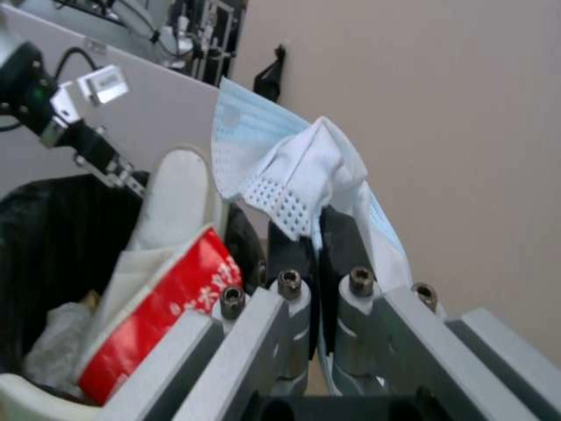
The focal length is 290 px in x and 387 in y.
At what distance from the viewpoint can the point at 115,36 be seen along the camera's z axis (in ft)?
3.385

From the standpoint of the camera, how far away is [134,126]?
771 mm

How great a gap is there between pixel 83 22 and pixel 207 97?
52.6 centimetres

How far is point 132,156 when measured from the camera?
0.790 m

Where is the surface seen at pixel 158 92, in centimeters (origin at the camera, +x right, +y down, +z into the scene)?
(-33.5, -23.6, 77.2)

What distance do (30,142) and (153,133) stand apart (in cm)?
27.2

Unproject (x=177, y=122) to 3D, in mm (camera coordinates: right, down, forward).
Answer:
(-303, -187, 828)

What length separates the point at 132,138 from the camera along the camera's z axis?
0.780 meters

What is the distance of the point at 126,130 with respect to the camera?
765 mm

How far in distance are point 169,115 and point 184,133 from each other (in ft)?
0.197

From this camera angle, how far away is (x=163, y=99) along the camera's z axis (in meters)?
0.786

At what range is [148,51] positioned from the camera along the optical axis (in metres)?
1.094

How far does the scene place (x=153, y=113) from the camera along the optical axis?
0.786m

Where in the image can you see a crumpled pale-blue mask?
[304, 158]
